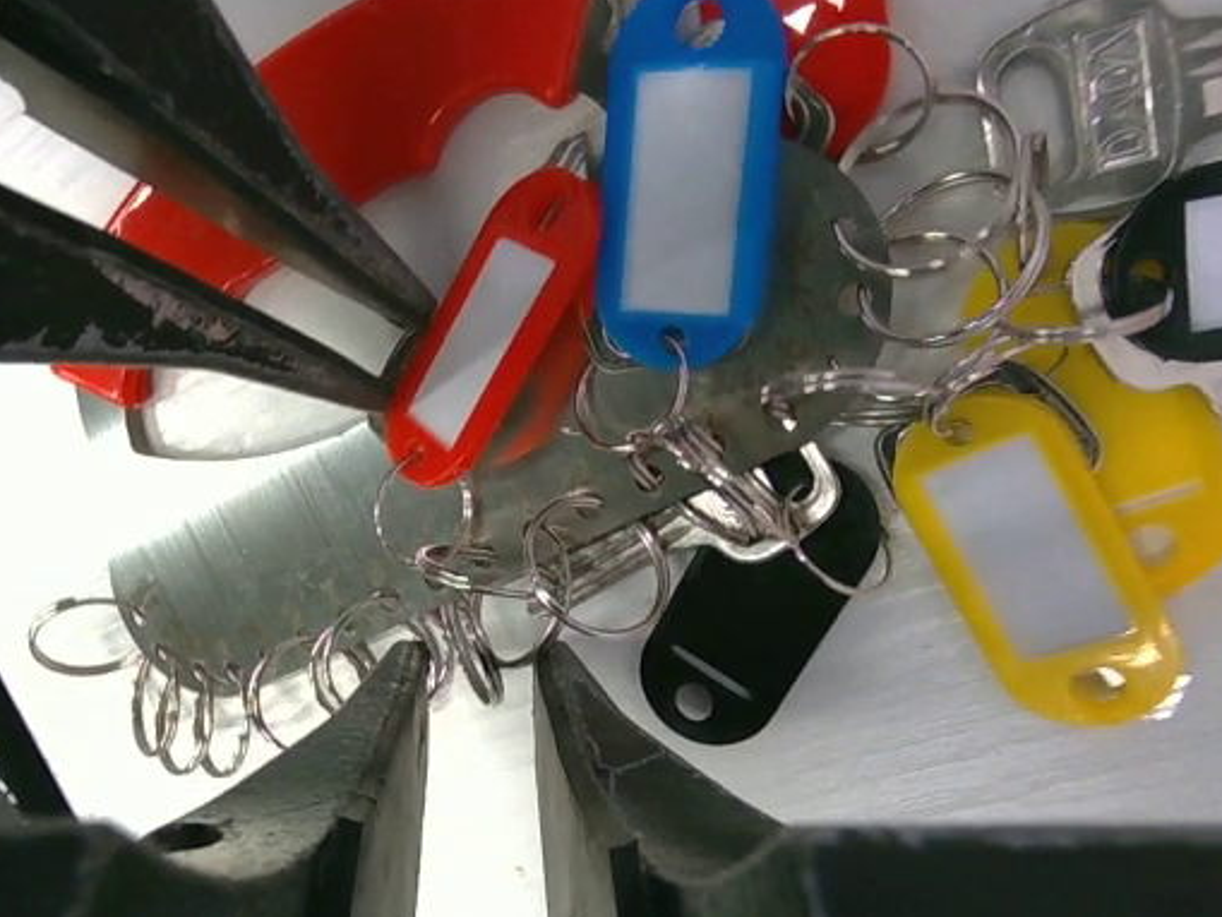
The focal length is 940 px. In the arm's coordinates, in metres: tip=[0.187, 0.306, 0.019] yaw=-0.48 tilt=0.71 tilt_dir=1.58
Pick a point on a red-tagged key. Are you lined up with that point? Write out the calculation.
Red-tagged key: at (526, 270)
Spot straight below the gripper: (497, 640)
Error right in the image ≈ 0.010 m
Error up in the image ≈ 0.059 m
Image right, in the arm's axes = (cos(yaw), sin(yaw)) = (cos(-0.48), sin(-0.48)) = (0.887, -0.462)
Image up, in the arm's axes = (-sin(yaw), cos(yaw)) = (0.462, 0.887)
Move = error right × image right + error up × image up = 0.010 × (0.887, -0.462) + 0.059 × (0.462, 0.887) = (0.036, 0.048) m
Goal = tip + move = (0.187, 0.306) + (0.036, 0.048) = (0.223, 0.354) m
Length of the move = √(0.036² + 0.048²) = 0.060 m
Lined up (within 0.02 m)? 0.060 ≥ 0.02, so no
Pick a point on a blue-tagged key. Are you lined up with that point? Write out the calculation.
Blue-tagged key: at (697, 66)
Spot straight below the gripper: (497, 640)
Error right in the image ≈ 0.030 m
Error up in the image ≈ 0.082 m
Image right, in the arm's axes = (cos(yaw), sin(yaw)) = (cos(-0.48), sin(-0.48)) = (0.887, -0.462)
Image up, in the arm's axes = (-sin(yaw), cos(yaw)) = (0.462, 0.887)
Move = error right × image right + error up × image up = 0.030 × (0.887, -0.462) + 0.082 × (0.462, 0.887) = (0.064, 0.059) m
Goal = tip + move = (0.187, 0.306) + (0.064, 0.059) = (0.251, 0.365) m
Length of the move = √(0.064² + 0.059²) = 0.087 m
Lined up (within 0.02 m)? 0.087 ≥ 0.02, so no
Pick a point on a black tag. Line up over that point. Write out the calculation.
Black tag: at (740, 632)
Spot straight below the gripper: (497, 640)
Error right in the image ≈ 0.040 m
Error up in the image ≈ 0.008 m
Image right, in the arm's axes = (cos(yaw), sin(yaw)) = (cos(-0.48), sin(-0.48)) = (0.887, -0.462)
Image up, in the arm's axes = (-sin(yaw), cos(yaw)) = (0.462, 0.887)
Move = error right × image right + error up × image up = 0.040 × (0.887, -0.462) + 0.008 × (0.462, 0.887) = (0.039, -0.011) m
Goal = tip + move = (0.187, 0.306) + (0.039, -0.011) = (0.226, 0.295) m
Length of the move = √(0.039² + (-0.011)²) = 0.041 m
Lined up before moving (within 0.02 m)? 0.041 ≥ 0.02, so no
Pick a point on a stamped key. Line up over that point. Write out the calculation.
Stamped key: at (1151, 80)
Spot straight below the gripper: (497, 640)
Error right in the image ≈ 0.079 m
Error up in the image ≈ 0.080 m
Image right, in the arm's axes = (cos(yaw), sin(yaw)) = (cos(-0.48), sin(-0.48)) = (0.887, -0.462)
Image up, in the arm's axes = (-sin(yaw), cos(yaw)) = (0.462, 0.887)
Move = error right × image right + error up × image up = 0.079 × (0.887, -0.462) + 0.080 × (0.462, 0.887) = (0.107, 0.034) m
Goal = tip + move = (0.187, 0.306) + (0.107, 0.034) = (0.294, 0.340) m
Length of the move = √(0.107² + 0.034²) = 0.112 m
Lined up before moving (within 0.02 m)? 0.112 ≥ 0.02, so no
